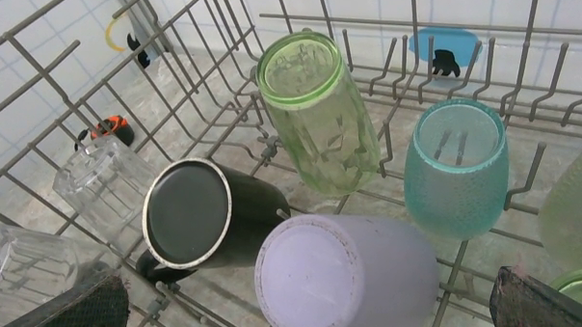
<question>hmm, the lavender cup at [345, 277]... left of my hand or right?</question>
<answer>Right</answer>
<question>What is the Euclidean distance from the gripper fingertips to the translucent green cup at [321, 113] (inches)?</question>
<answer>About 6.5 inches</answer>
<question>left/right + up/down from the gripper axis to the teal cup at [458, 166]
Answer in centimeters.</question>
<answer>9.0 centimeters right, 3.3 centimeters down</answer>
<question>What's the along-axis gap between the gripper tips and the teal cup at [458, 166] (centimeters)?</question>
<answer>About 12.8 centimeters</answer>
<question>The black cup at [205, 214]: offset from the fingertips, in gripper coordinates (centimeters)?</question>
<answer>7.0 centimeters left, 8.2 centimeters down, 14.7 centimeters forward</answer>
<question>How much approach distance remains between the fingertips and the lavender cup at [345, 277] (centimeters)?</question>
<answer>About 6.0 centimeters</answer>
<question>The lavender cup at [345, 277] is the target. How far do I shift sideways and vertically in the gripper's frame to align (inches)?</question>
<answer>0.7 inches right, 2.1 inches down</answer>
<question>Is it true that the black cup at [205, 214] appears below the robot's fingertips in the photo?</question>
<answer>No</answer>
